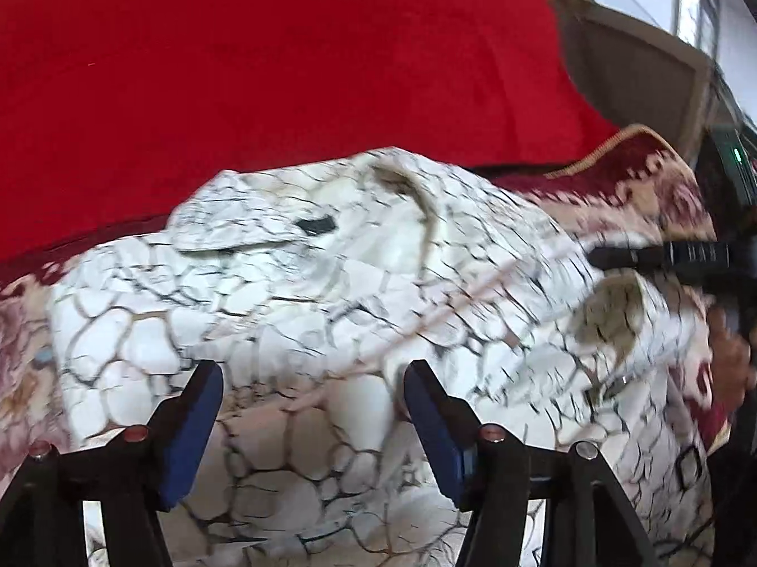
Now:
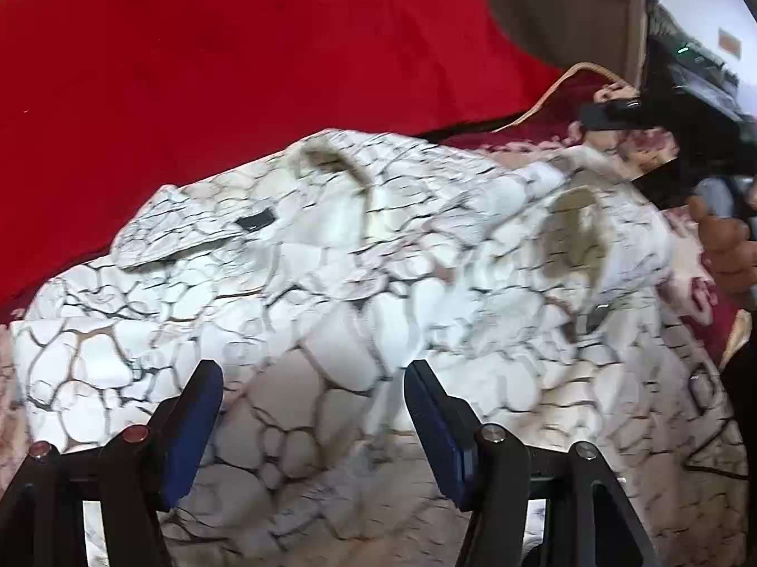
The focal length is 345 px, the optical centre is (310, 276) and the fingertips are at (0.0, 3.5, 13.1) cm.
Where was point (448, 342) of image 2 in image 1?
[490, 388]
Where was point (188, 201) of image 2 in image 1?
[251, 193]
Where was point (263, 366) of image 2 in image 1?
[321, 379]
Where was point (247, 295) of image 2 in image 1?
[301, 302]
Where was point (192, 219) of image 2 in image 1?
[256, 214]
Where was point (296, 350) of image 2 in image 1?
[372, 375]
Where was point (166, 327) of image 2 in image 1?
[223, 321]
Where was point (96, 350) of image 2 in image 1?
[147, 333]
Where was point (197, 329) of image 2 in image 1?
[254, 329]
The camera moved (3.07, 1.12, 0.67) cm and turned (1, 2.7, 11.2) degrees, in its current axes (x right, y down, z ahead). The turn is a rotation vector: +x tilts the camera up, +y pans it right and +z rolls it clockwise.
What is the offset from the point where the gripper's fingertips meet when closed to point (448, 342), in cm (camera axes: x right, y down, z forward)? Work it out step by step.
Same point in image 1: (490, 388)
Lens distortion: too large to triangulate
Depth: about 17.5 cm
Right of the camera: about 7.5 cm
Down from the camera: about 3.6 cm
Offset = (right, down, depth) - fingertips = (7.5, 3.6, 17.5) - (0.0, 3.5, 13.1) = (7.5, 0.1, 4.4) cm
Would closing now pinch that exact spot? no
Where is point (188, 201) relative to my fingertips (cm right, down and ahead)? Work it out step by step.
Same point in image 1: (251, 193)
Lens distortion: too large to triangulate
Depth: about 29.3 cm
Right of the camera: about -11.1 cm
Down from the camera: about -6.7 cm
Offset = (right, down, depth) - fingertips = (-11.1, -6.7, 29.3) - (0.0, 3.5, 13.1) = (-11.1, -10.2, 16.2) cm
Would closing now pinch that exact spot? no
